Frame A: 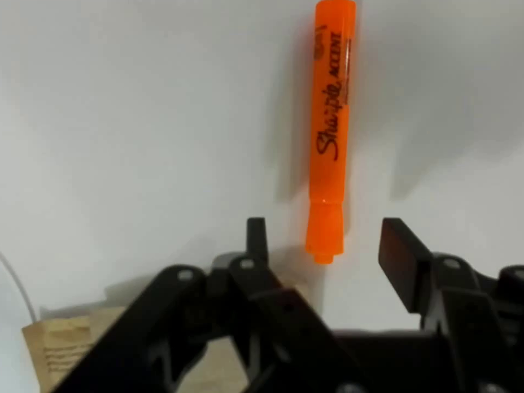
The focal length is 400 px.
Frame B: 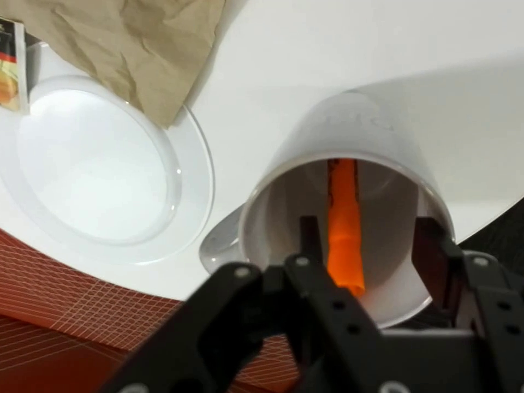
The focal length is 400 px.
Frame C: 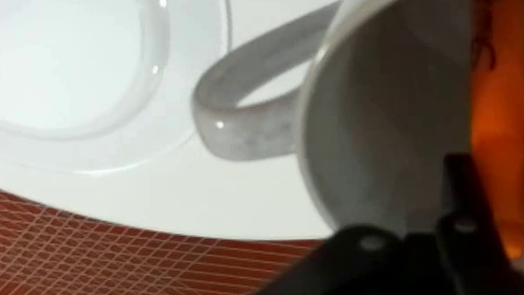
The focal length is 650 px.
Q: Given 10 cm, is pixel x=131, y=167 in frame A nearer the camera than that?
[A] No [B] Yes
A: A
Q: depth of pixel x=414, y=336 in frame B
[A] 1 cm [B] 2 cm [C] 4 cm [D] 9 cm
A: D
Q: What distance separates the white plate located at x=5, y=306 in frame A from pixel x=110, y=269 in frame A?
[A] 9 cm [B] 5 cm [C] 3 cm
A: B
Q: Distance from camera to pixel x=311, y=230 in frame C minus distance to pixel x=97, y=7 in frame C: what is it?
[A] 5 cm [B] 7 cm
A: A
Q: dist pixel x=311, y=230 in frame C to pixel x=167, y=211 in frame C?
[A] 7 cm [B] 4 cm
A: A
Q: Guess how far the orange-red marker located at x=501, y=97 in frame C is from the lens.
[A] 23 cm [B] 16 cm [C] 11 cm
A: B
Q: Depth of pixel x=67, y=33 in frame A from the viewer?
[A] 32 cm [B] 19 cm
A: B
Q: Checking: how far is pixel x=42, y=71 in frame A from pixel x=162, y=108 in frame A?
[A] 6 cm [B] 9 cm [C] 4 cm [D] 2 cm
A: A
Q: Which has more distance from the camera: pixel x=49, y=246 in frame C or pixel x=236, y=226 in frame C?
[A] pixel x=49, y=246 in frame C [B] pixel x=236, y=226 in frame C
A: A
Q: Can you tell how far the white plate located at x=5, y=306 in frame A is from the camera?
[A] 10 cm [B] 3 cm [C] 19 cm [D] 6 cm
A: C
